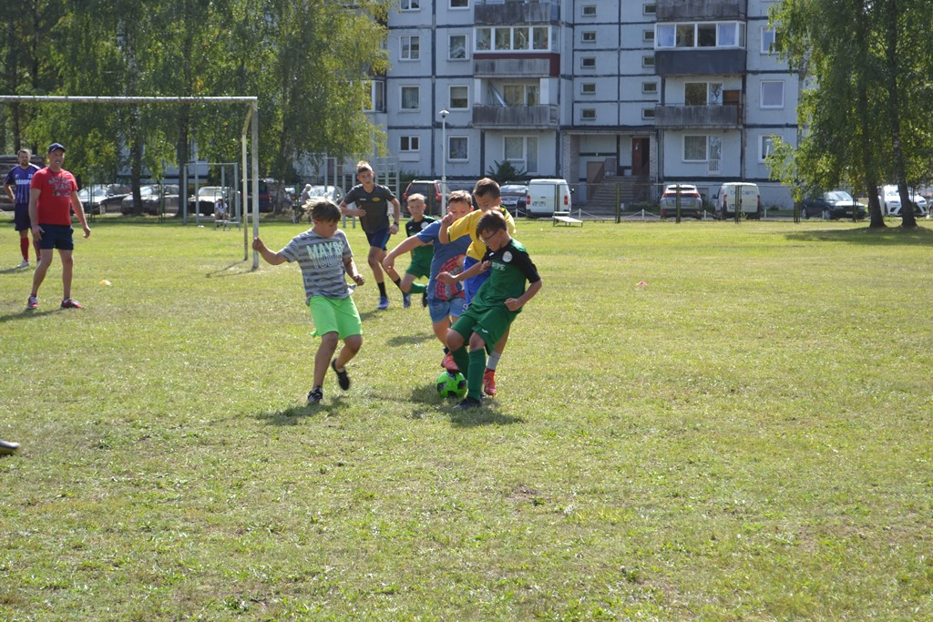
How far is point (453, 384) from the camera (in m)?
9.305
